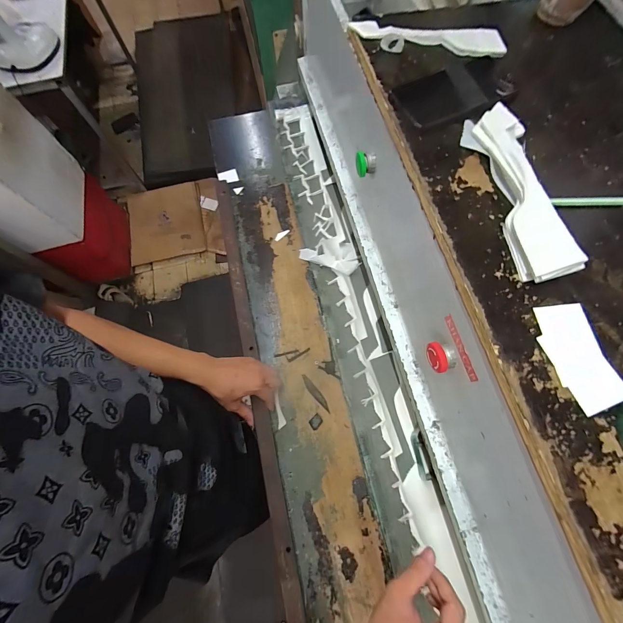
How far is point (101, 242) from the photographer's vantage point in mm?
1821

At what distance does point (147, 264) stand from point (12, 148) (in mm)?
790

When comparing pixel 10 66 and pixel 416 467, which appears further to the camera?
pixel 10 66

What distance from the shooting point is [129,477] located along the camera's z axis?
0.881 ft

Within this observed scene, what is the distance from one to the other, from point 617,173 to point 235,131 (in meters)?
0.852

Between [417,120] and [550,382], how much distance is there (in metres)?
0.326

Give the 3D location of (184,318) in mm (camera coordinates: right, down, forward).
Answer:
(-798, 44, 1829)

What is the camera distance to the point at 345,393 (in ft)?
1.844

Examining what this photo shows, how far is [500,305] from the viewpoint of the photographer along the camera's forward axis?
285 mm

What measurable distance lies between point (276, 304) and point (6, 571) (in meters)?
0.500

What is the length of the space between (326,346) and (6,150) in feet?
5.267

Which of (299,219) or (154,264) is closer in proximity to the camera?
(299,219)

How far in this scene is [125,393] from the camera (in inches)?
11.94

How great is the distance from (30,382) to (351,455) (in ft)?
1.547

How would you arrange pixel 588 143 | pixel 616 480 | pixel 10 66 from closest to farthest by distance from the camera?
pixel 616 480, pixel 588 143, pixel 10 66

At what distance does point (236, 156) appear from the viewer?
0.815 metres

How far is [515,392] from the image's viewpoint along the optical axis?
26.0 centimetres

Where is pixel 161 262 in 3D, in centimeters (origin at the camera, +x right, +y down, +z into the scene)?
(-98.0, -32.3, 189.3)

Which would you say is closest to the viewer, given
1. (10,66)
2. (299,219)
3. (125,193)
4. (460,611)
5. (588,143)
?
(460,611)

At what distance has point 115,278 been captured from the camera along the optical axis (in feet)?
6.162

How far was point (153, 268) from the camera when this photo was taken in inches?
74.52

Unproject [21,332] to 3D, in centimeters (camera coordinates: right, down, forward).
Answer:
(-23.8, 1.7, 23.9)

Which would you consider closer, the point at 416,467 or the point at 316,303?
the point at 416,467
